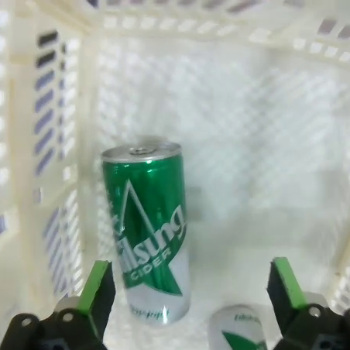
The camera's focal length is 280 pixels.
2.1 centimeters wide hole, the upright green can at [149, 233] pass or not
Answer yes or no. no
How big is the upright green can at [149, 233] along its longest side? 13.7 centimeters, roughly.
